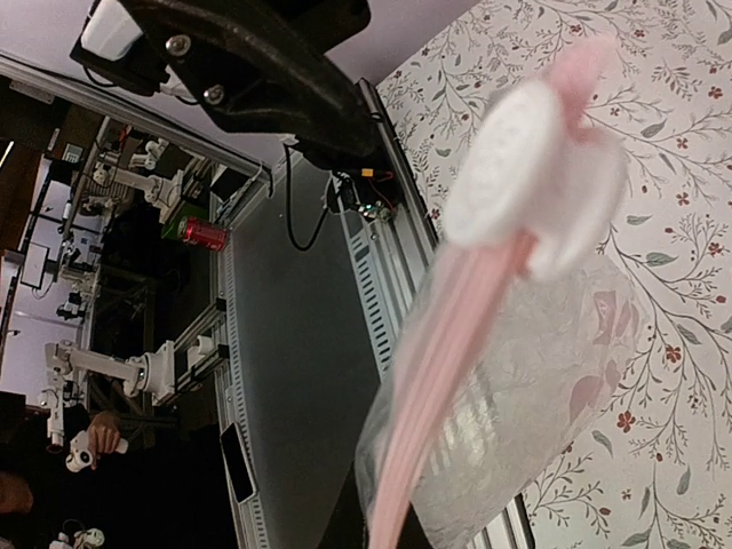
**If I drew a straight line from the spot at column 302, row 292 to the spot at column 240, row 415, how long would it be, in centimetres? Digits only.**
28.0

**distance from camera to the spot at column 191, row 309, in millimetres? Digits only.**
2902

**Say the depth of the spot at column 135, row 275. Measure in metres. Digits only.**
3.176

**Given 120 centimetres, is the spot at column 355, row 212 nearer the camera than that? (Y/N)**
Y

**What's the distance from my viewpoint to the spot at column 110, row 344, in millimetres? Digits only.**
2986

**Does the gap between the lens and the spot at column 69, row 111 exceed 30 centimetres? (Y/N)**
Y

